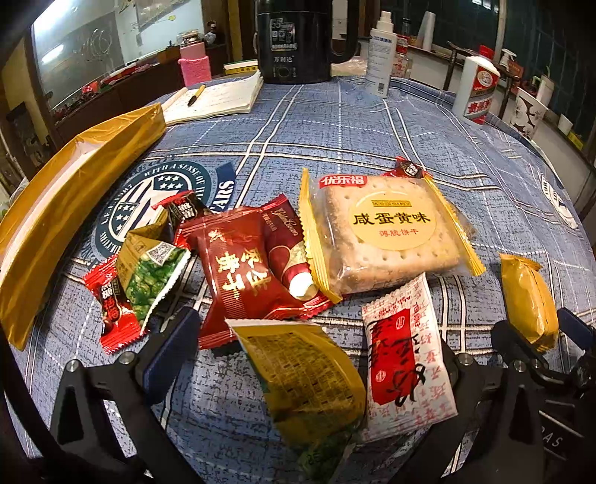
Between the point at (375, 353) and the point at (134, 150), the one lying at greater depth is the point at (134, 150).
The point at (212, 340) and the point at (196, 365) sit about 0.022m from each other.
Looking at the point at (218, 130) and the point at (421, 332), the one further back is the point at (218, 130).
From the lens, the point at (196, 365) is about 0.095m away.
